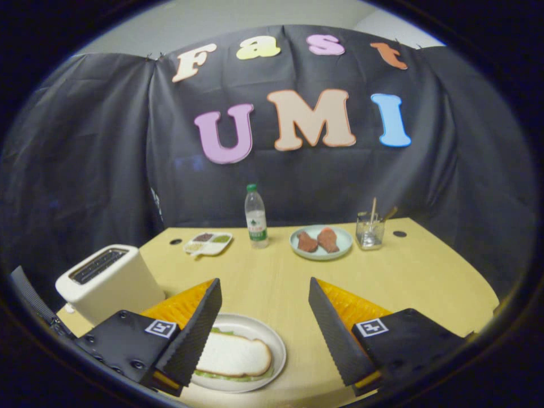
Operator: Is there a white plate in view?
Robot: yes
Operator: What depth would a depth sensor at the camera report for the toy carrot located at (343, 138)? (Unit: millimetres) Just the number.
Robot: toy carrot not visible
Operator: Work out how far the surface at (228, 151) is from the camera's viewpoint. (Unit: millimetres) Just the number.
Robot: 853
